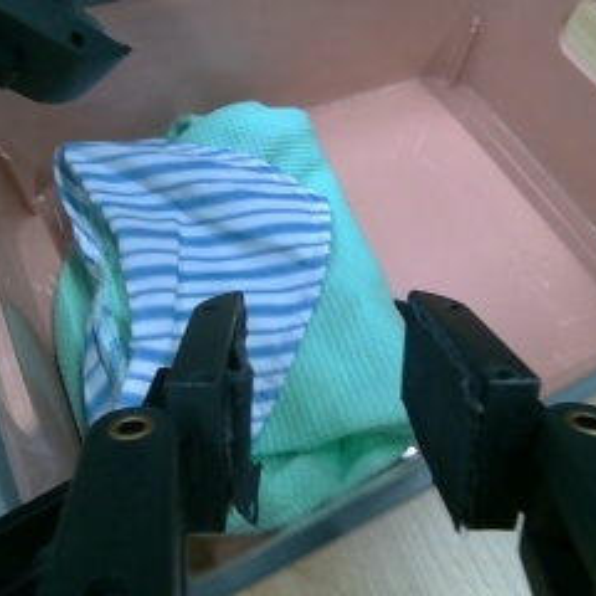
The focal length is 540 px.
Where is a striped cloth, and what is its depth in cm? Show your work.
Pixel: (197, 224)
Edge pixels: (96, 278), (319, 295)
Span in pixels = √((319 − 96)² + (295 − 278)²) = 224 px
Real span ≈ 8.1 cm
Depth = focal length × real span ÷ span in pixels = 540 × 8.1 ÷ 224 = 19.5 cm
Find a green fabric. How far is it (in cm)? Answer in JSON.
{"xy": [336, 433], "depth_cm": 17.8}
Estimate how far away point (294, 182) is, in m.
0.219
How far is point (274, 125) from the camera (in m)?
0.232
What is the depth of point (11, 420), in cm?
12.0
